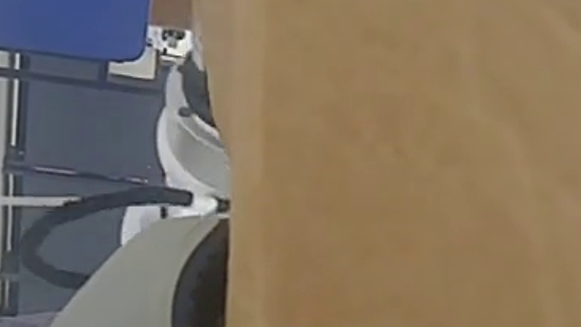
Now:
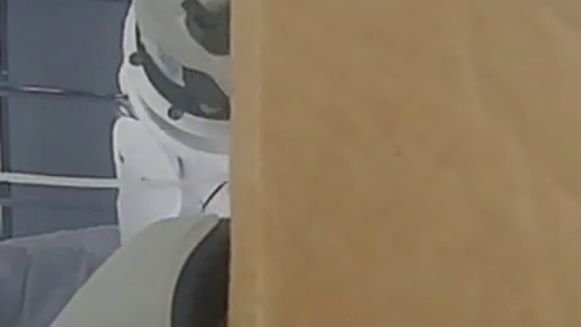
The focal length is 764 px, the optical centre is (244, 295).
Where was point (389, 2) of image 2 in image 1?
moved
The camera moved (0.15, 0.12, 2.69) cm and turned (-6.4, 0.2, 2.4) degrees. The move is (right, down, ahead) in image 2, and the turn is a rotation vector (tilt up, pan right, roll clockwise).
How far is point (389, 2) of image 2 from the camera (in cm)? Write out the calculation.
Match in image 1: it moved, so can't triangulate
Estimated depth: about 9.2 cm
